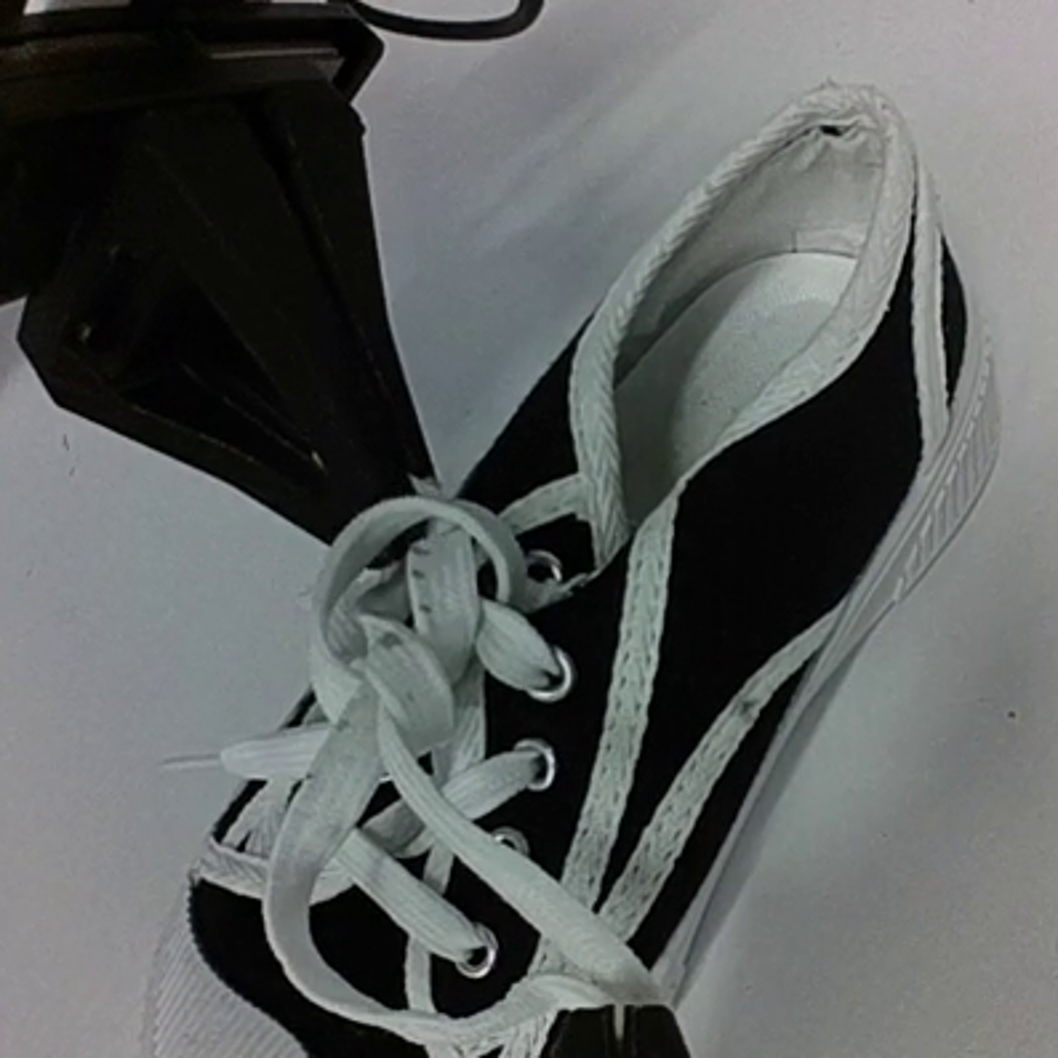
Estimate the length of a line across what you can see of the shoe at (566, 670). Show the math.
Real span ~ 7.5 cm
Edge pixels: (341, 533), (760, 788)
Apparent span = sqrt((760 - 341)**2 + (788 - 533)**2) = 490 px
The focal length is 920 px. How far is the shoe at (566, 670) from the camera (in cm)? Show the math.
Depth = focal length * real span / apparent span = 920 * 7.5 / 490 = 14.1 cm
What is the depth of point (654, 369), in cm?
18.5
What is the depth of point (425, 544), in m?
0.13
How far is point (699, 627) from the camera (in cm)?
12.8
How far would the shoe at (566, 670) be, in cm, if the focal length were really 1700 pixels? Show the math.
Depth = focal length * real span / apparent span = 1700 * 7.5 / 490 = 26.0 cm
